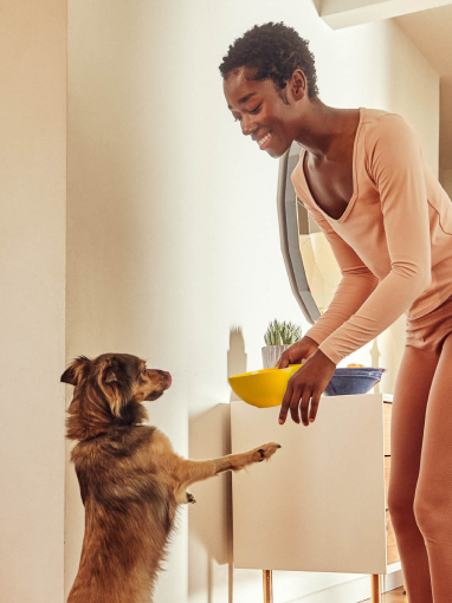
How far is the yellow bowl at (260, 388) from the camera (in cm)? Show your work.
Edge pixels: (228, 377), (301, 366)
Real span: about 15.4 cm
Span in pixels = sqrt((301 - 228)^2 + (377 - 366)^2) = 74 px
Focal length: about 940 px
Distance = focal length * real span / span in pixels = 940 * 15.4 / 74 = 195.6 cm
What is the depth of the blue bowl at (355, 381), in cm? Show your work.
Edge pixels: (325, 392), (384, 370)
Real span: about 17.7 cm
Span in pixels = sqrt((384 - 325)^2 + (392 - 370)^2) = 63 px
Distance = focal length * real span / span in pixels = 940 * 17.7 / 63 = 264.1 cm
